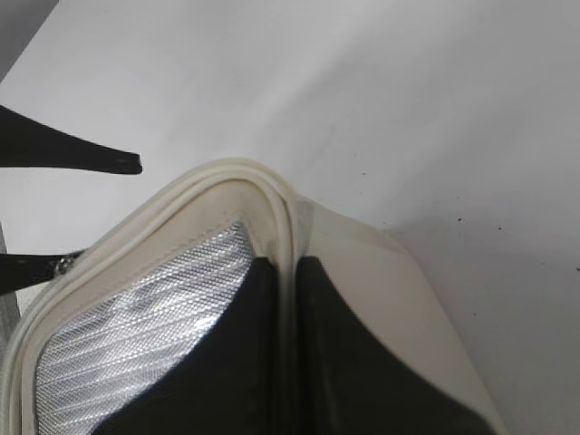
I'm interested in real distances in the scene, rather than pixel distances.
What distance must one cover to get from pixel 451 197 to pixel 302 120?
0.106 m

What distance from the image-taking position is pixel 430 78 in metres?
0.238

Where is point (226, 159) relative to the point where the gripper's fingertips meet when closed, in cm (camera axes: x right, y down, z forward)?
(-4.5, -5.5, 18.9)

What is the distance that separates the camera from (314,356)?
75mm

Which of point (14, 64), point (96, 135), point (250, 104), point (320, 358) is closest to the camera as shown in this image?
point (320, 358)

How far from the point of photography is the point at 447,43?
236 mm

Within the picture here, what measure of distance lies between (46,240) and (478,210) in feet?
1.264

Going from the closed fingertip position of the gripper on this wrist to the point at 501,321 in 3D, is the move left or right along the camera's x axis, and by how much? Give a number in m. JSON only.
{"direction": "right", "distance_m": 0.094}

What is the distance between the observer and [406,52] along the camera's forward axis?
0.814 feet

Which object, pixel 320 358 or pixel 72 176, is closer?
pixel 320 358

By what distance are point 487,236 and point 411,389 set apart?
0.529 ft

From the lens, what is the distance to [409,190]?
0.232m

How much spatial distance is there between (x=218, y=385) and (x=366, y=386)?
2.2 centimetres

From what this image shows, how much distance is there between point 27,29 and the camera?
21.83 inches

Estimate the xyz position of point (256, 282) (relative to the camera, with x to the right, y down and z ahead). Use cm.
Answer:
(-0.8, 1.9, 10.1)

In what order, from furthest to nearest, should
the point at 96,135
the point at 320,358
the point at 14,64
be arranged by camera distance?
the point at 14,64, the point at 96,135, the point at 320,358

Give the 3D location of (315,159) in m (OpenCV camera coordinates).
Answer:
(0.014, -0.025, 0.269)

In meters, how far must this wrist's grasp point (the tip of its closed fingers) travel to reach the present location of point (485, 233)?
0.126

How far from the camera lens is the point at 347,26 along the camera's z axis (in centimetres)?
27.4

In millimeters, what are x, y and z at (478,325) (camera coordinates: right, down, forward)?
(84, 56, 202)

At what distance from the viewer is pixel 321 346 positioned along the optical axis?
77 millimetres

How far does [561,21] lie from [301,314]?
0.196 meters

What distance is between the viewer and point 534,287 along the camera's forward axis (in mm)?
193

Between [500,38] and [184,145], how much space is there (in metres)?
0.223

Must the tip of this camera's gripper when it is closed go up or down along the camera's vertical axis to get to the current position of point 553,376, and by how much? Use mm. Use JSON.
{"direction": "down", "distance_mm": 46}

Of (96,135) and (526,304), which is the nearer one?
(526,304)
